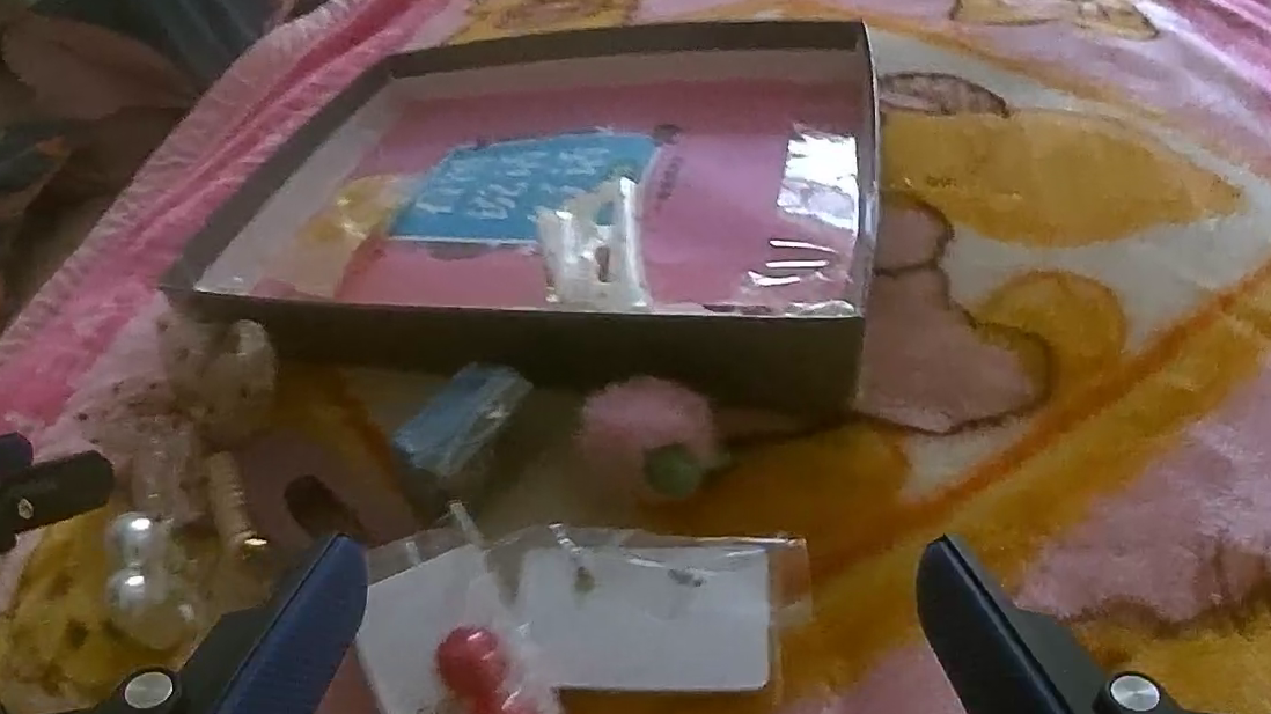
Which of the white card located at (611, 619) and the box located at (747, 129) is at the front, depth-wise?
the white card
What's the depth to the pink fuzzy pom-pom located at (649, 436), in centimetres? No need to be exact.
about 19 cm
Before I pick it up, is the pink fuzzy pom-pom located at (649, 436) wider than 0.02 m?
yep
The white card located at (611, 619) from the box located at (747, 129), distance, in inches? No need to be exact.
about 10 in
